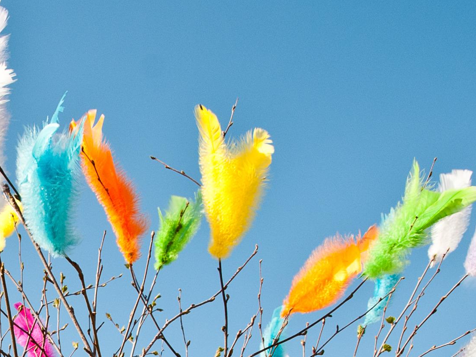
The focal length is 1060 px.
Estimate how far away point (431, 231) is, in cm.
94.8
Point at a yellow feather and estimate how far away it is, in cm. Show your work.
Pixel: (231, 180)
Opposite edges: (213, 113), (227, 255)
Apparent span = √((227 − 213)² + (255 − 113)²) = 143 px
Real span ≈ 11.6 cm
Depth = focal length × real span ÷ apparent span = 1060 × 11.6 ÷ 143 = 86.0 cm
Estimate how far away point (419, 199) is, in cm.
93.5
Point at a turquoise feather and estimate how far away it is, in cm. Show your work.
Pixel: (50, 183)
Opposite edges: (55, 256), (61, 98)
Apparent span = √((61 − 55)² + (256 − 98)²) = 158 px
Real span ≈ 11.8 cm
Depth = focal length × real span ÷ apparent span = 1060 × 11.8 ÷ 158 = 79.2 cm
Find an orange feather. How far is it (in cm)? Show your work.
Pixel: (111, 189)
Opposite edges: (86, 114), (136, 260)
Apparent span = √((136 − 86)² + (260 − 114)²) = 154 px
Real span ≈ 12.2 cm
Depth = focal length × real span ÷ apparent span = 1060 × 12.2 ÷ 154 = 84.0 cm
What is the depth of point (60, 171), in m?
0.792
